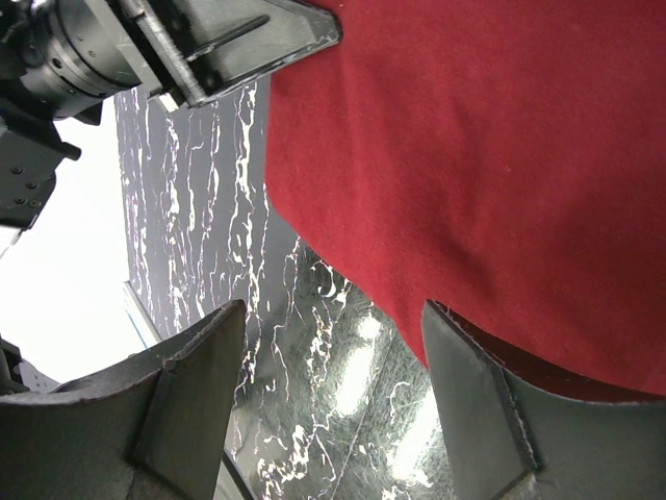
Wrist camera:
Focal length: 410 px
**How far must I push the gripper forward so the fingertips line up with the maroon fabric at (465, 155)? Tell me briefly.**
Roughly 6 centimeters.

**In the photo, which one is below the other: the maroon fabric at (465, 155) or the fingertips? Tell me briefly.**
In the photo, the fingertips are below the maroon fabric at (465, 155).

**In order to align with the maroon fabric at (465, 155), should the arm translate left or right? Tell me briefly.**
From what I can see, right.

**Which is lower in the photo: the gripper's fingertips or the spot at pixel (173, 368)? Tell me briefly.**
The spot at pixel (173, 368) is lower in the photo.

